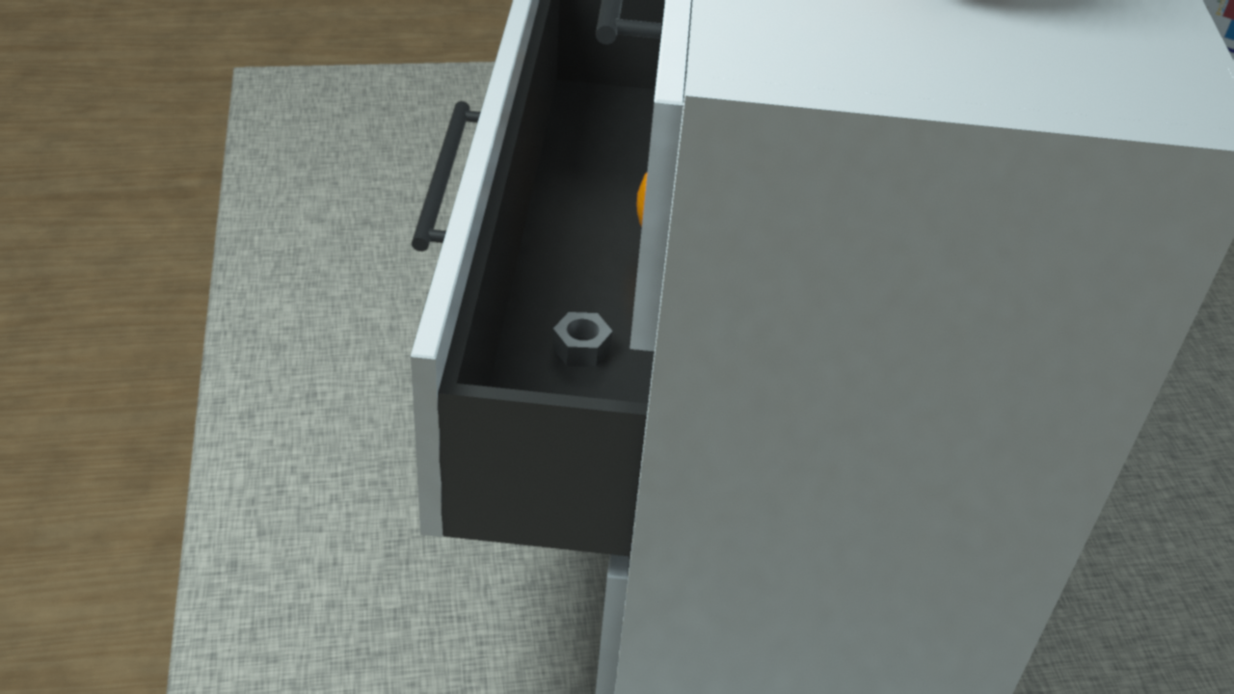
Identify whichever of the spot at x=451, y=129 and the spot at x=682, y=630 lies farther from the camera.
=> the spot at x=451, y=129
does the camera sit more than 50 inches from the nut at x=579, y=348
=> no
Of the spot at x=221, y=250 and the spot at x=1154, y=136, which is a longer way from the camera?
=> the spot at x=221, y=250
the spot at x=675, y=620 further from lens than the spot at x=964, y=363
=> yes
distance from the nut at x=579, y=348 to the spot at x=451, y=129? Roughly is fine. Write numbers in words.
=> seven inches
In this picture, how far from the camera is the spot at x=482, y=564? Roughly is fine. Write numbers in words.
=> thirty-seven inches
